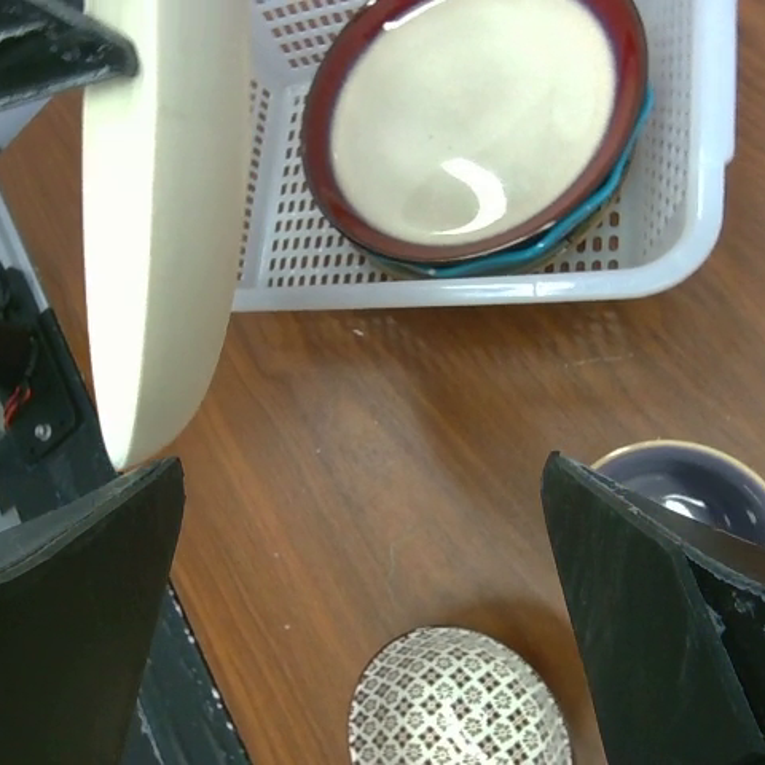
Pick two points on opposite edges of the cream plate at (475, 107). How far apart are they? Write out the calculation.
Actual size ≈ 16.9 cm
Edge pixels: (332, 123), (609, 123)
Size in pixels = 609 - 332 = 277 px
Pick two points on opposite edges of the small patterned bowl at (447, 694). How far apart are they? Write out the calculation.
Actual size ≈ 10.4 cm
Edge pixels: (354, 695), (552, 695)
Size in pixels = 552 - 354 = 198 px
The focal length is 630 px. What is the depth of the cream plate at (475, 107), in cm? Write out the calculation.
Depth = focal length · actual size / size in pixels = 630 · 16.9 / 277 = 38.4 cm
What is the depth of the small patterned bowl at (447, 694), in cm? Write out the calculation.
Depth = focal length · actual size / size in pixels = 630 · 10.4 / 198 = 33.1 cm
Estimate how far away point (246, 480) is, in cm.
46.1
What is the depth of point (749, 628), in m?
0.068
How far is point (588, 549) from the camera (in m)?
0.117
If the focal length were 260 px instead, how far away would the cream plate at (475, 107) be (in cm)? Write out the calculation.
Depth = focal length · actual size / size in pixels = 260 · 16.9 / 277 = 15.9 cm
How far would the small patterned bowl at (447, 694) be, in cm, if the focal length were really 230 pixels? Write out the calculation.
Depth = focal length · actual size / size in pixels = 230 · 10.4 / 198 = 12.1 cm
